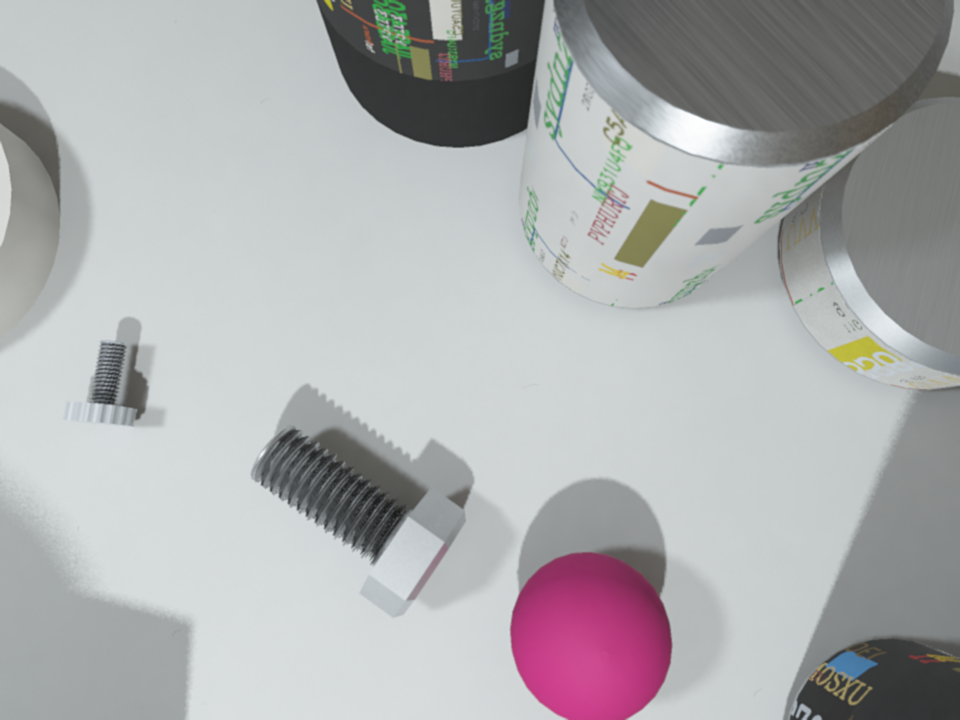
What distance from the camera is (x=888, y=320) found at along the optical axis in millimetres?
186

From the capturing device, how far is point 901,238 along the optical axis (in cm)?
18.9

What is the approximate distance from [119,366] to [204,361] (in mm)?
24

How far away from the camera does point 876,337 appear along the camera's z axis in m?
0.19

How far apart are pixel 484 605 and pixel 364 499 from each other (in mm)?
52

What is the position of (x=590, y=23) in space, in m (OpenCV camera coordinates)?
(0.019, -0.059, 0.117)

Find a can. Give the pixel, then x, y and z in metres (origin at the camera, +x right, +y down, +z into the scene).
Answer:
[702,127], at (0.038, -0.040, 0.115)

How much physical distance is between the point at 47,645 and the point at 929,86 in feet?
1.13

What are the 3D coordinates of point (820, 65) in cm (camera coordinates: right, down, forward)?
(5.9, -5.1, 11.6)

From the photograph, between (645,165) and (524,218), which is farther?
(524,218)

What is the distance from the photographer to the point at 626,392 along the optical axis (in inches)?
8.55

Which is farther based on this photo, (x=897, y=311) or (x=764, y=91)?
(x=897, y=311)

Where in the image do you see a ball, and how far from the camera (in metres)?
[591,638], 0.163 metres

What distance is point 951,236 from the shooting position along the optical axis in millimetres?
189

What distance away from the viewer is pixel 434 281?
0.733ft

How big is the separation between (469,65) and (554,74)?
0.06 meters

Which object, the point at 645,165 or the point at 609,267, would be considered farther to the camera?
the point at 609,267

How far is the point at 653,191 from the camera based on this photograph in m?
0.14

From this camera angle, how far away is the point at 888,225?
19.0 centimetres
